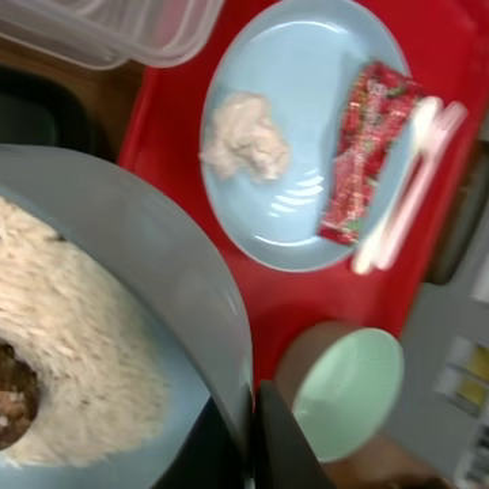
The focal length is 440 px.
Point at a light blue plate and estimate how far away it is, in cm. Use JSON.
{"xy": [296, 56], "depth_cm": 29.5}
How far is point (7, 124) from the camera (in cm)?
22.3
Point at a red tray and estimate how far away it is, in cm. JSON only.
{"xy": [447, 31], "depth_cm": 36.9}
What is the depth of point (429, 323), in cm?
43.7
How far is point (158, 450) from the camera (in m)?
0.123
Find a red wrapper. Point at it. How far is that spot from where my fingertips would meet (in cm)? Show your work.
Where the fingertips would meet: at (246, 401), depth: about 9.5 cm
Red wrapper: at (383, 93), depth: about 32.4 cm
Forward = object depth - fingertip depth = 32.4 - 9.5 = 22.9 cm
Right of the fingertips: about 9.9 cm
Down from the fingertips: about -14.6 cm
Distance = sqrt(forward^2 + right^2 + down^2) = sqrt(22.9^2 + 9.9^2 + (-14.6)^2) = 28.9 cm
